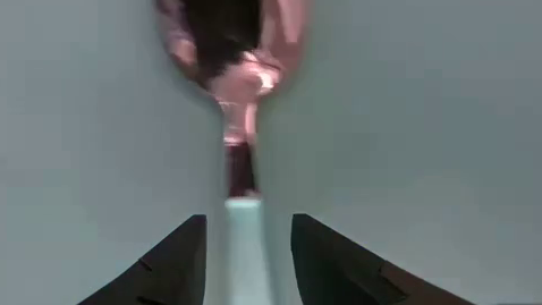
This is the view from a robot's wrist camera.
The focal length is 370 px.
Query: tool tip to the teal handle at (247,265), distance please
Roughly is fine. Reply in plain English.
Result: The distance from the fingertips to the teal handle at (247,265) is 0.02 m.
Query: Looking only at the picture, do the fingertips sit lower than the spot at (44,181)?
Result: Yes.
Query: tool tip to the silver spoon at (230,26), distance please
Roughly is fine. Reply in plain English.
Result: The distance from the fingertips to the silver spoon at (230,26) is 0.06 m.
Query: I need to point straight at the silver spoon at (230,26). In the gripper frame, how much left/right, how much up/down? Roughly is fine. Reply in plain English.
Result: The sideways and vertical offset from the gripper's axis to the silver spoon at (230,26) is 0.01 m to the left and 0.06 m up.
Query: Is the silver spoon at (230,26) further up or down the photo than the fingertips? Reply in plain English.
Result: In the photo, the silver spoon at (230,26) appears further up.
